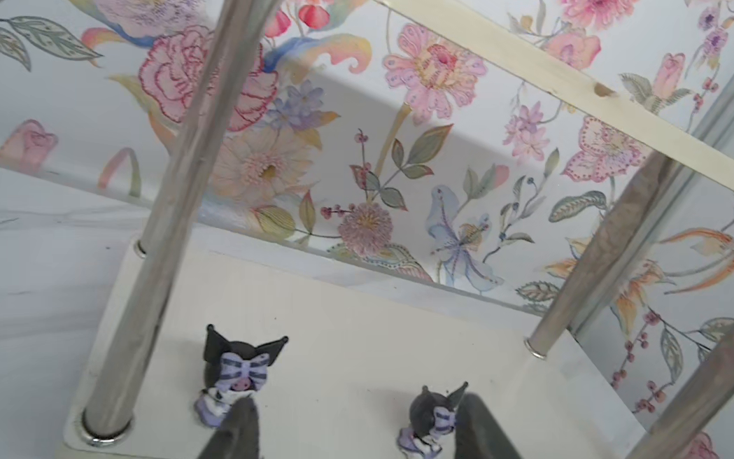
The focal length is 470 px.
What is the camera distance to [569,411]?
1.786 ft

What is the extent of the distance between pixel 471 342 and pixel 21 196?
0.51m

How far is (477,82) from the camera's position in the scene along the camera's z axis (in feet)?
2.17

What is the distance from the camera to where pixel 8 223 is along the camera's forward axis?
45.4 centimetres

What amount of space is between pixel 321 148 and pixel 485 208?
0.986 ft

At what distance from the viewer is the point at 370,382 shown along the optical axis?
1.406ft

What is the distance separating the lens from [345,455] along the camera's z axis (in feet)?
1.18

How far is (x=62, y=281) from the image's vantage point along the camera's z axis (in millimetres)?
435

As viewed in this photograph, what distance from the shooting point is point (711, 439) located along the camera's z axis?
730mm

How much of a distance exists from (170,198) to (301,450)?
0.20 m

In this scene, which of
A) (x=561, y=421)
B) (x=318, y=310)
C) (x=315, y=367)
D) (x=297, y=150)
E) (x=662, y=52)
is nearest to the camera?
(x=315, y=367)

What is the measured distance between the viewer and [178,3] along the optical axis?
0.51m

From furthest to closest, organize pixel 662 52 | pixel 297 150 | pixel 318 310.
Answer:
pixel 662 52
pixel 297 150
pixel 318 310

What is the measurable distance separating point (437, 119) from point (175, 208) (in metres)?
0.52

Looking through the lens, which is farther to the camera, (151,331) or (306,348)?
(306,348)

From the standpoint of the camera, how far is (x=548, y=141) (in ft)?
2.45

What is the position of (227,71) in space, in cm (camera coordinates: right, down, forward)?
(-6.0, -6.3, 19.2)

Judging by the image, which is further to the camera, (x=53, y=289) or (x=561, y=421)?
(x=561, y=421)

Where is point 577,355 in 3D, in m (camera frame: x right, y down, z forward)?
(0.344, 0.187, 0.817)

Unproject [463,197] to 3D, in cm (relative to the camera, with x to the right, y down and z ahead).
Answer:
(15.5, -5.3, 76.6)

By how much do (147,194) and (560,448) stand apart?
0.55 m

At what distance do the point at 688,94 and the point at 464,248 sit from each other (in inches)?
17.00
